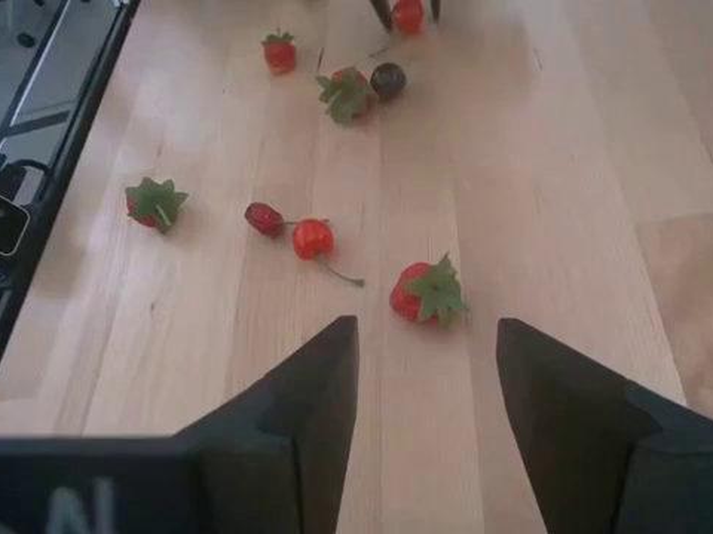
Q1. How far back from the spot at <538, 71> is the spot at <324, 104> along the optical axis?
A1. 5.2cm

Q2. What's the range from the camera to the spot at <679, 496>?
A2. 4.9cm

Q3. Check if the spot at <324, 467> is closer to camera than the spot at <413, 195>. Write 1 for yes and 0 for no.
A3. 1

Q4. Tell me the distance between the camera and the spot at <572, 472>.
A4. 7.2cm

Q5. If I'm looking through this camera, how far away is the spot at <278, 192>?
A5. 33.9cm

